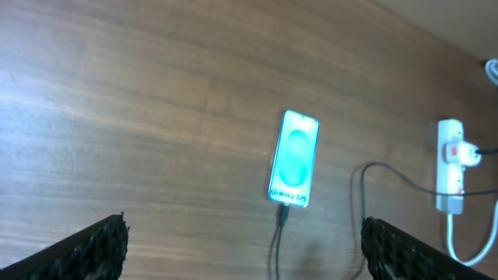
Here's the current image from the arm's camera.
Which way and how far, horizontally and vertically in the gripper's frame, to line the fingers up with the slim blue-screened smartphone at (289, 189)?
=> It's 2.5 in to the right and 6.7 in down in the gripper's frame.
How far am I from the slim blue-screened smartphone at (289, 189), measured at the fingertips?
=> 12.2 in from the fingertips.
